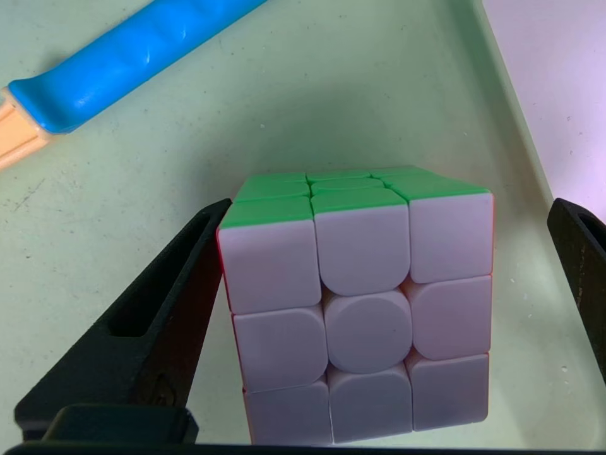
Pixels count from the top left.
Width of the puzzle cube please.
0.7 inches.
